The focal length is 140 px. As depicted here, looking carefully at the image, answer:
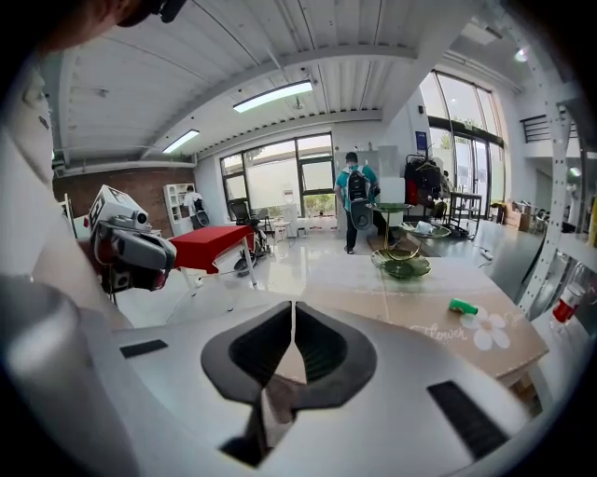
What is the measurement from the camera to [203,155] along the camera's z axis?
3.804 meters

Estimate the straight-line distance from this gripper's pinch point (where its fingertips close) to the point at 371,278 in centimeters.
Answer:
50.2

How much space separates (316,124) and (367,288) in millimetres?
3696

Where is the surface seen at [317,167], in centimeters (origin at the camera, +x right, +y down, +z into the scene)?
(57.4, -177.2, 347.0)

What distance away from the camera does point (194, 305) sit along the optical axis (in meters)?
1.393

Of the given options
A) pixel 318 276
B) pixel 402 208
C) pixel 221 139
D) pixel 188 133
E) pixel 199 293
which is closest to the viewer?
pixel 402 208

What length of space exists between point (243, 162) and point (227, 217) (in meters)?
1.893

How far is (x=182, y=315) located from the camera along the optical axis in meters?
1.211

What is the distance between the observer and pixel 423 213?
2.292 m

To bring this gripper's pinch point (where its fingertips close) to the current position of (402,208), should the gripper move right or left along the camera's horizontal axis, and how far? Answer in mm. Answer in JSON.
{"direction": "right", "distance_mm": 372}

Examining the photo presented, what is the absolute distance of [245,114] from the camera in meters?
2.349

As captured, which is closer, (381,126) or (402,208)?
(402,208)

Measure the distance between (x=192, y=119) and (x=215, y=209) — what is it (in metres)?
2.885

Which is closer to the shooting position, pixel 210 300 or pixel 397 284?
pixel 397 284

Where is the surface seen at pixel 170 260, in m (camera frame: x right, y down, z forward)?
(-0.164, 0.034, 0.148)

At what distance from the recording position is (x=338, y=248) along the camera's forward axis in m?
2.650

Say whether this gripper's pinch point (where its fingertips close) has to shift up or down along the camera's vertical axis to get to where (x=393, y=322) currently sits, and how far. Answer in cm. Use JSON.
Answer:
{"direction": "down", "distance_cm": 17.9}

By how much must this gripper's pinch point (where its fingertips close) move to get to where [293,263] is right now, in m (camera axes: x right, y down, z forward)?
(-0.031, 0.415, 2.188)

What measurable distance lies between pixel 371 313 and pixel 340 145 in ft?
11.421

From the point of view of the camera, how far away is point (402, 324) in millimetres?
279

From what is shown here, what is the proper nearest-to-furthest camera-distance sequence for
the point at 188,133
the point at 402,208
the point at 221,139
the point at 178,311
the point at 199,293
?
the point at 402,208 → the point at 178,311 → the point at 199,293 → the point at 188,133 → the point at 221,139

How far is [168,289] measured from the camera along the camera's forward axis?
166.3 cm

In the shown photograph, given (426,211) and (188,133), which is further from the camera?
(426,211)

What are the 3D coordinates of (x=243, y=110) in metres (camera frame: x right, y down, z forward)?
(-0.816, -1.971, 1.730)

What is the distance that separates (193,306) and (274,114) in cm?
379.7

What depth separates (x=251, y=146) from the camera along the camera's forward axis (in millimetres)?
3625

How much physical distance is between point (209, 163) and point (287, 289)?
4.674 m
